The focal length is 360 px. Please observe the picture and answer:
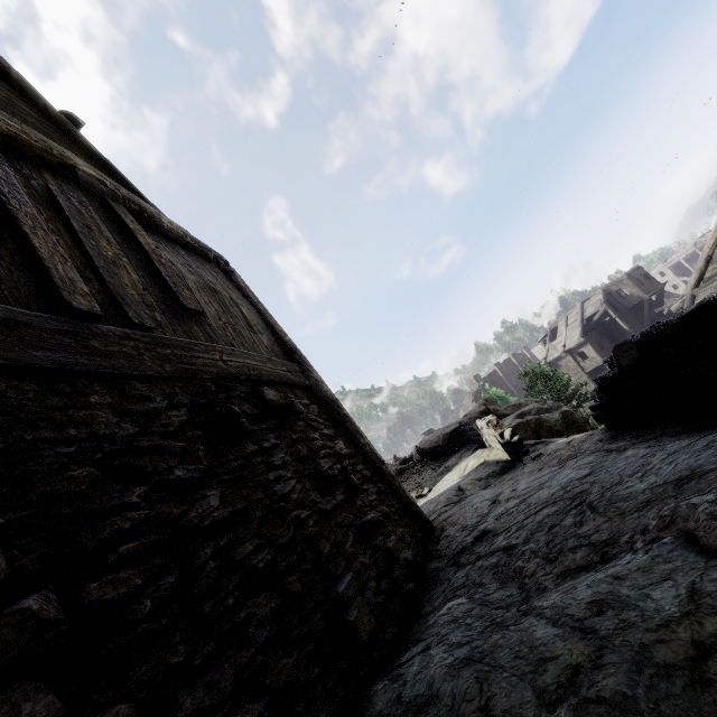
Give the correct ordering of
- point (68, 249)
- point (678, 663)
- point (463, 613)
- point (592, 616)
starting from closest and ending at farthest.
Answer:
point (678, 663), point (592, 616), point (463, 613), point (68, 249)

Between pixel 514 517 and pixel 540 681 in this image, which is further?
pixel 514 517

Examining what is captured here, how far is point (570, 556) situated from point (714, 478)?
939 mm

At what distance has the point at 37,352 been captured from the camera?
1.81 m

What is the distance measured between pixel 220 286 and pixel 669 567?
496cm

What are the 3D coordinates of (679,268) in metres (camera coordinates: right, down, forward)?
(52.54, -14.76, 58.69)

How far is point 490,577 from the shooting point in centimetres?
276

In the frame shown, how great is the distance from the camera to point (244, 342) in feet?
14.0

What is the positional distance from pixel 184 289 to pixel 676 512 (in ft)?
13.6

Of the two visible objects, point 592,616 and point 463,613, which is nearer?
point 592,616

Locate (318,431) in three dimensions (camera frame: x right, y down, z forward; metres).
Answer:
(-0.47, 0.87, 4.24)

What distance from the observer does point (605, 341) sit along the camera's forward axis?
3641 cm

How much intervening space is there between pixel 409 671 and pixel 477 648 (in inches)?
17.2

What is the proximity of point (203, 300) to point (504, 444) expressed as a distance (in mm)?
5091

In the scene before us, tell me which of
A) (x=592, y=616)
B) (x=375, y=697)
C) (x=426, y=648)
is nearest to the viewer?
(x=592, y=616)

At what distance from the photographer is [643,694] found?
3.76 ft

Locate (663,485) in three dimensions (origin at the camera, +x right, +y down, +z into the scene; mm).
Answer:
(2006, 835, 2355)

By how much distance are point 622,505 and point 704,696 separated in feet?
5.08

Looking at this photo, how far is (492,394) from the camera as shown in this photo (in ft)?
117

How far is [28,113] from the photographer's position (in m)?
3.89

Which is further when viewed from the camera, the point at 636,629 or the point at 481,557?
the point at 481,557

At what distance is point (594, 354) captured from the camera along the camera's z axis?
35.1 metres

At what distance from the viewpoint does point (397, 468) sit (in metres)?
15.2
